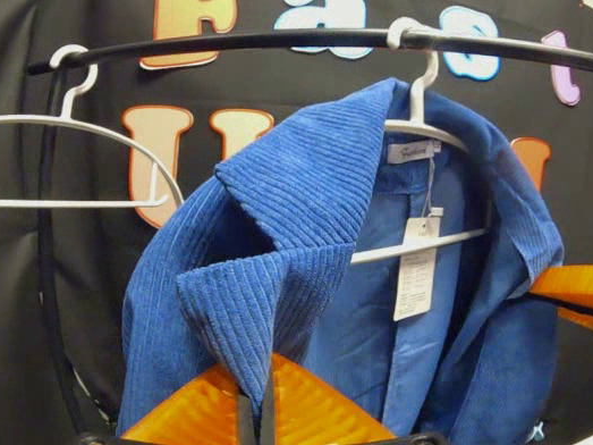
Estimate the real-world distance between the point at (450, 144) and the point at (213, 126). ~22.4 inches
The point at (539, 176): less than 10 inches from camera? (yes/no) No
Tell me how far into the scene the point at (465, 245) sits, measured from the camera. ~12.6 inches
